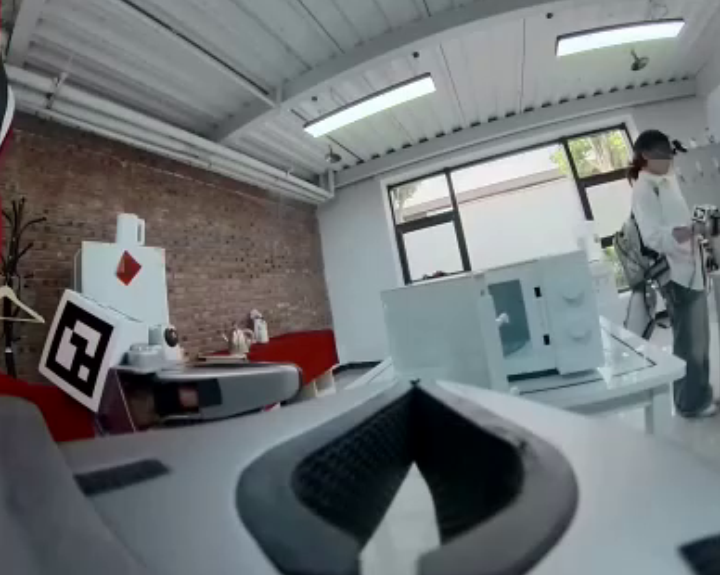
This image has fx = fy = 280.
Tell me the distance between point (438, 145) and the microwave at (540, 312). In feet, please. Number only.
10.9

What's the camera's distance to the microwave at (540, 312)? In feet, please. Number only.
1.6

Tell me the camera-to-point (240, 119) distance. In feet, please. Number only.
7.5

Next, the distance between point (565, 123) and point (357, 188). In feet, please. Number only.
9.8

